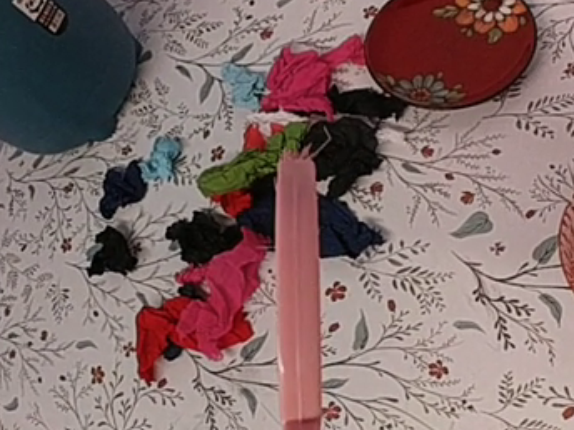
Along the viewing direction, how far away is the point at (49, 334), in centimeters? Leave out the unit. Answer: 57.3
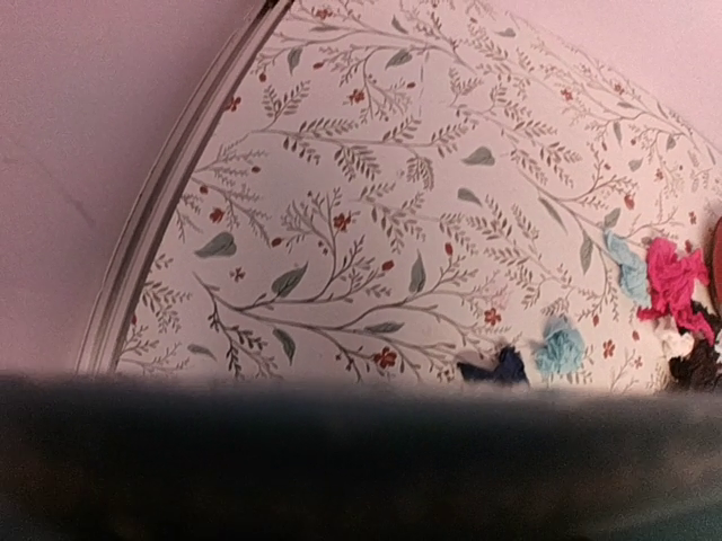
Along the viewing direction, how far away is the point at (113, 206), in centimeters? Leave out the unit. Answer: 28.5
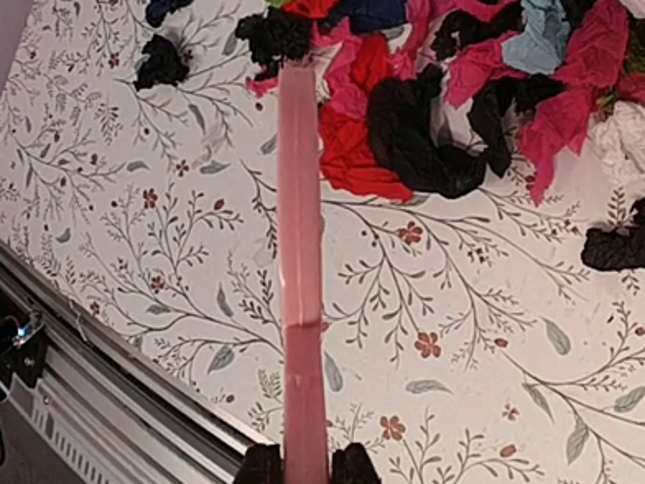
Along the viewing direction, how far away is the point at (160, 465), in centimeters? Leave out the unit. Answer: 46.7
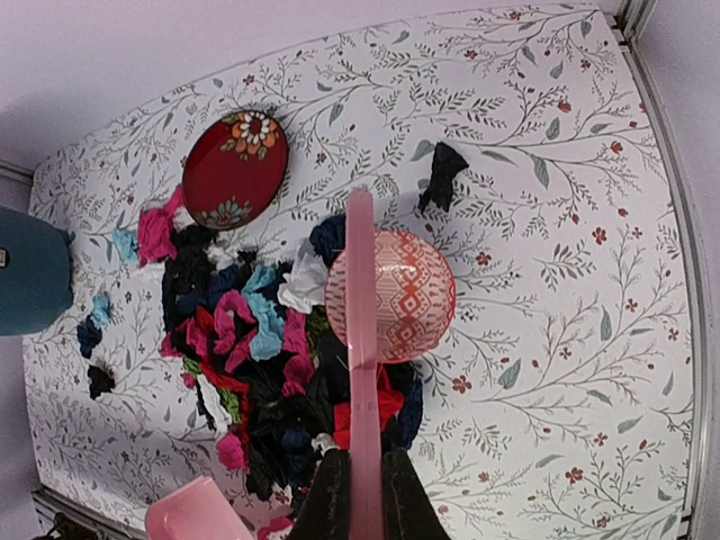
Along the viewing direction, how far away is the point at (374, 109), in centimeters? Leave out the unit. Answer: 42.1
